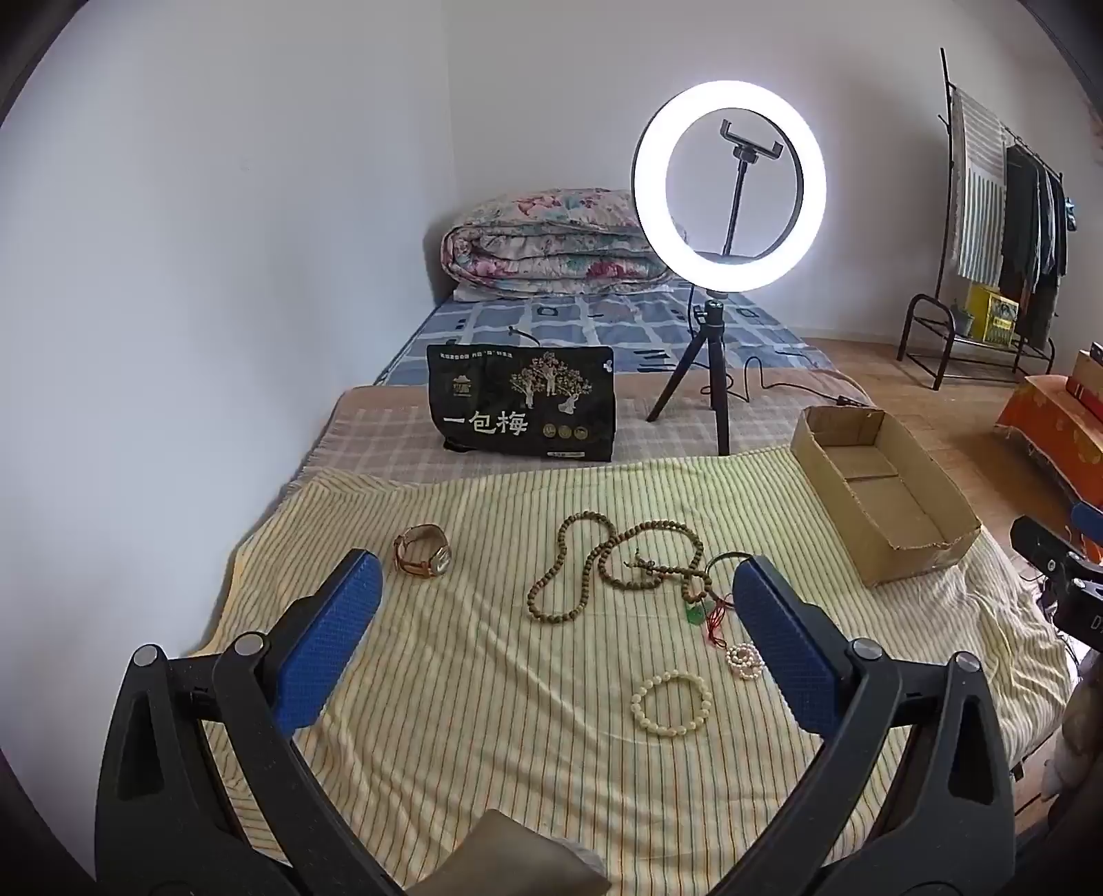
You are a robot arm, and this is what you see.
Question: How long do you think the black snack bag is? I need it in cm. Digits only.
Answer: 23.8

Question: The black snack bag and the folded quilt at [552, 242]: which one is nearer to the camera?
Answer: black snack bag

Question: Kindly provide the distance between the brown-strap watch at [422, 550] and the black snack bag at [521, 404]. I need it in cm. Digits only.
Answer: 21.3

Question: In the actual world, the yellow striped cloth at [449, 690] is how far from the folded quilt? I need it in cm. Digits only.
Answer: 116.9

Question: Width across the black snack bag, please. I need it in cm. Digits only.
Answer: 13.8

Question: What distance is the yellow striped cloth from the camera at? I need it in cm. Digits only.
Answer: 28.4

